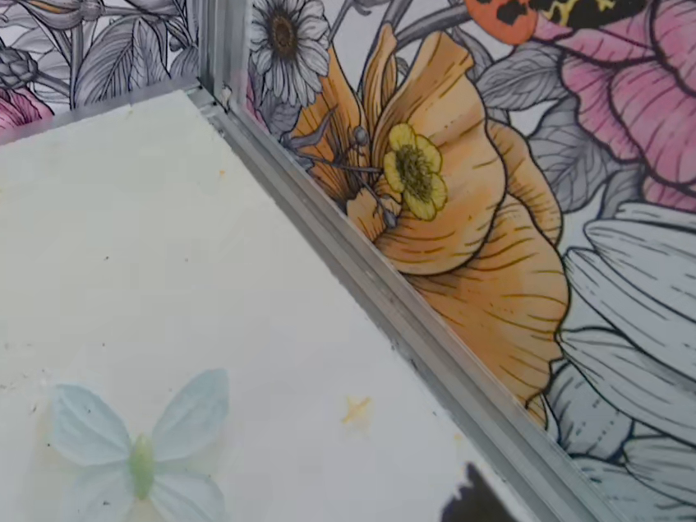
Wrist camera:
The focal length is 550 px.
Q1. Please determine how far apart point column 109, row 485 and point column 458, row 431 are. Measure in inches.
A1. 7.4 in

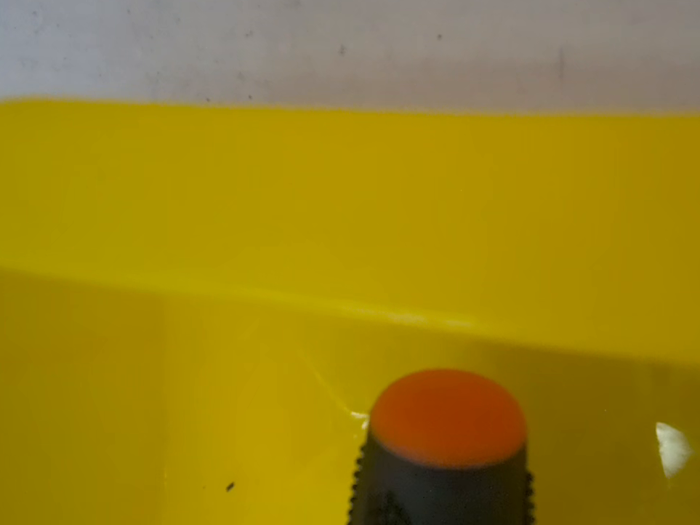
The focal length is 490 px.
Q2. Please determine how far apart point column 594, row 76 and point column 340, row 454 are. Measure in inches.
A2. 3.8 in

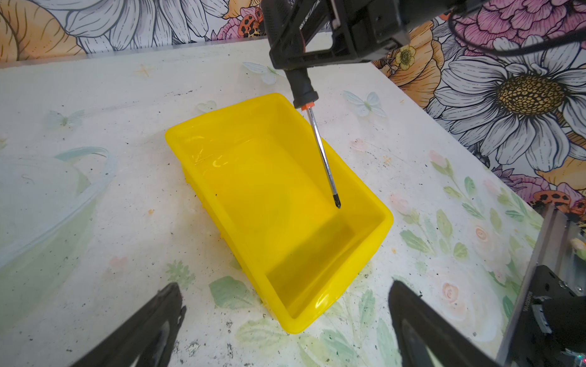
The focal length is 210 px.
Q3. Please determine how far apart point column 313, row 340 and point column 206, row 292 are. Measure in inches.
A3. 5.2 in

